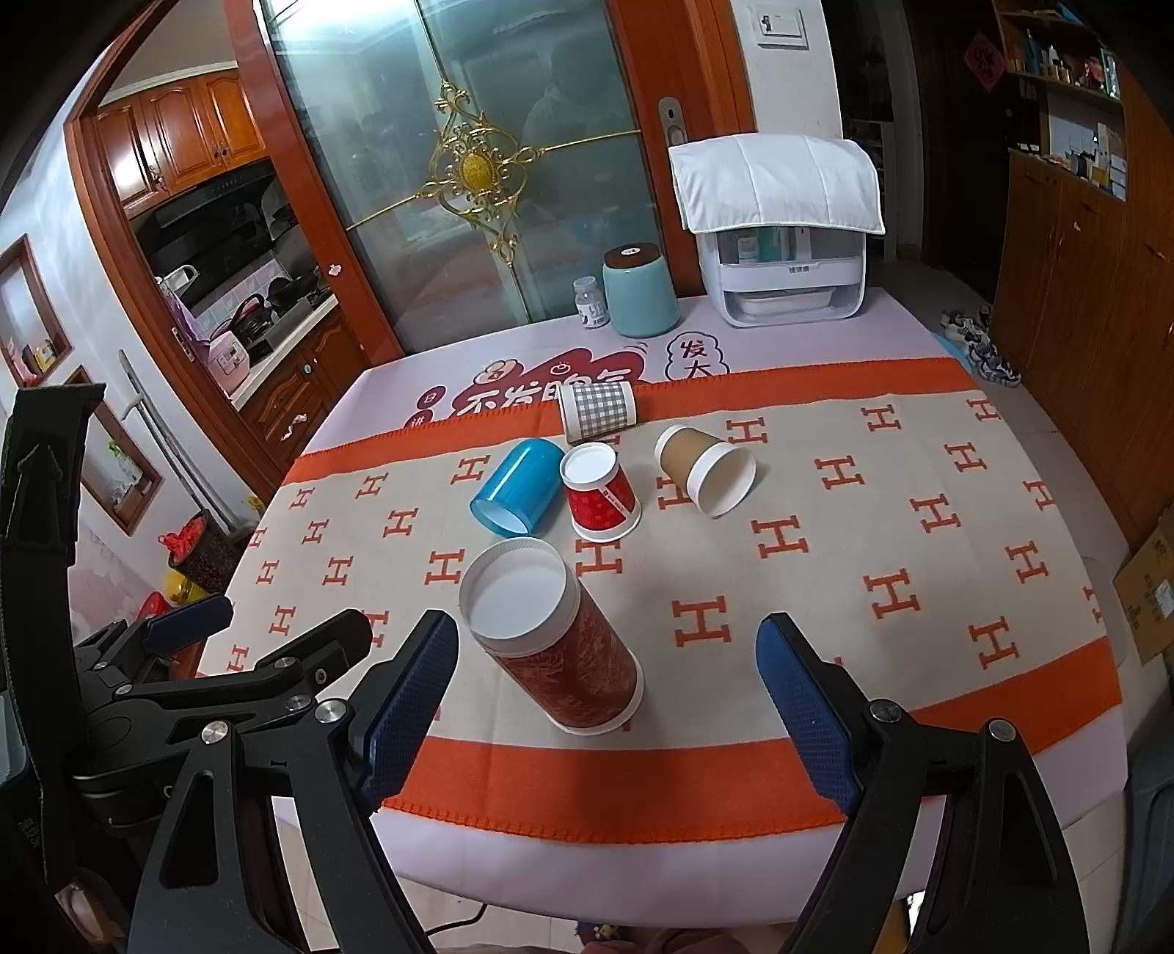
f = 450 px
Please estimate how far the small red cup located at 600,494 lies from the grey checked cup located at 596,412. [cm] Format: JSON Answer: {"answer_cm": 14.7}
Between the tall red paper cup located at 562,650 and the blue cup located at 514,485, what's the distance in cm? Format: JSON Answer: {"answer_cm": 25.1}
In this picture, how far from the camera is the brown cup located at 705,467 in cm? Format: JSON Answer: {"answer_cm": 40.3}
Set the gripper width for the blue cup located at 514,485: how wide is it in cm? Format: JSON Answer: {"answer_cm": 7.1}
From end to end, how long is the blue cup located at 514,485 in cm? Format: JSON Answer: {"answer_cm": 12.1}
